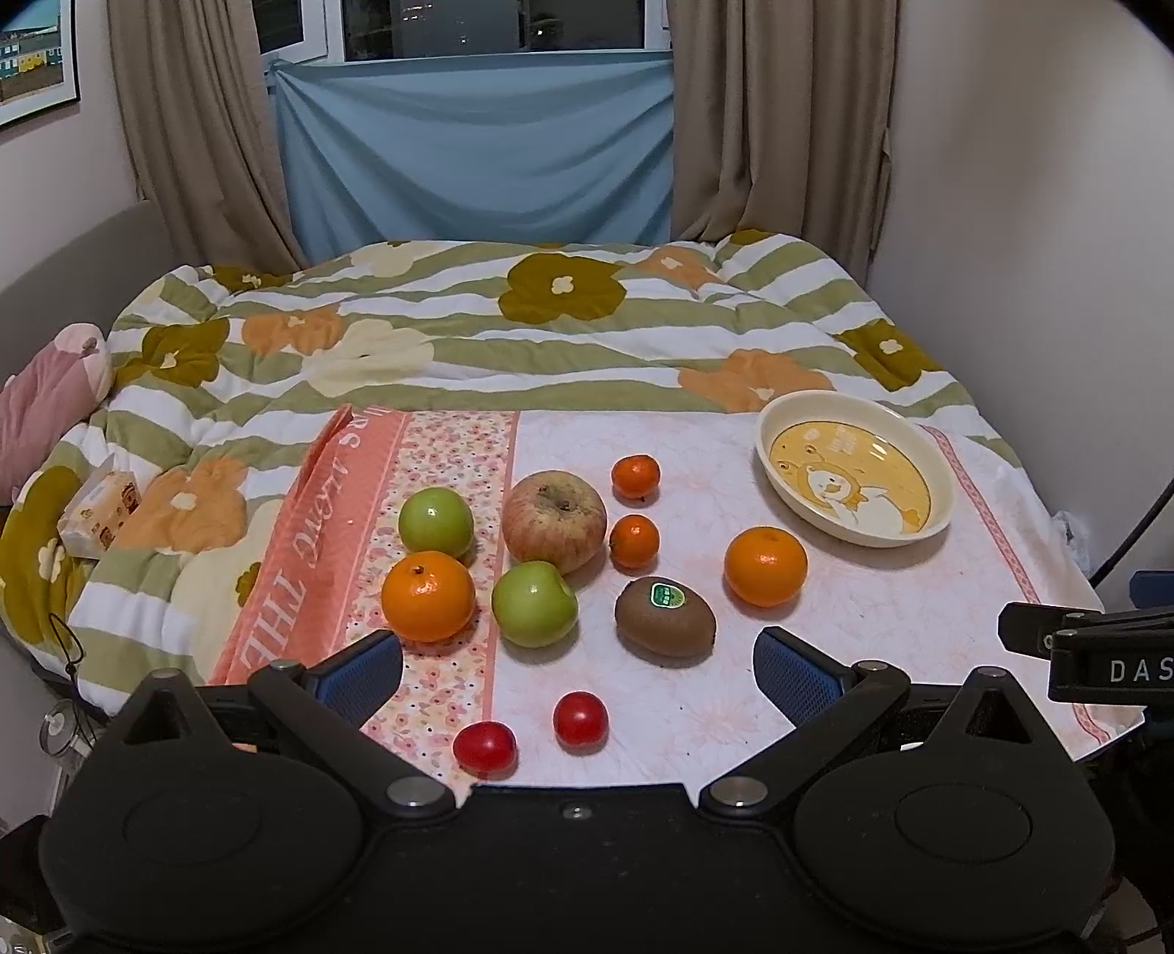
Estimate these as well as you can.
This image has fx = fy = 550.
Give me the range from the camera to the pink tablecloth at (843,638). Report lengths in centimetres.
34.6 cm
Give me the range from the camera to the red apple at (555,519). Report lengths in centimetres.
34.8 cm
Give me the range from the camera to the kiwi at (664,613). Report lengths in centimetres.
32.4 cm
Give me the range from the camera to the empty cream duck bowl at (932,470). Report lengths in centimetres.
44.1 cm
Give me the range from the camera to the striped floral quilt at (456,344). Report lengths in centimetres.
93.1 cm
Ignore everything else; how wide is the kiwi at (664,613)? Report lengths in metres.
0.065 m
